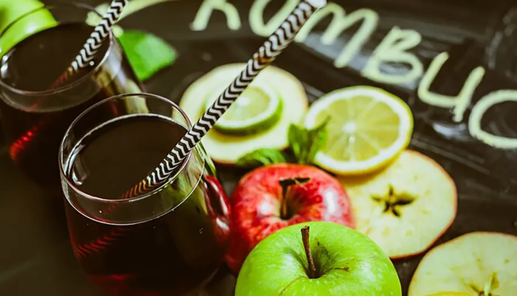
Ignore everything else; how wide is the lemon slice at (361, 129), in centimeters? Roughly is fine. Spell it out.

six centimetres

What distance separates the red apple at (282, 205) from the camera, in centimeters? Roughly is fine. Spell it out.

fifty-five centimetres

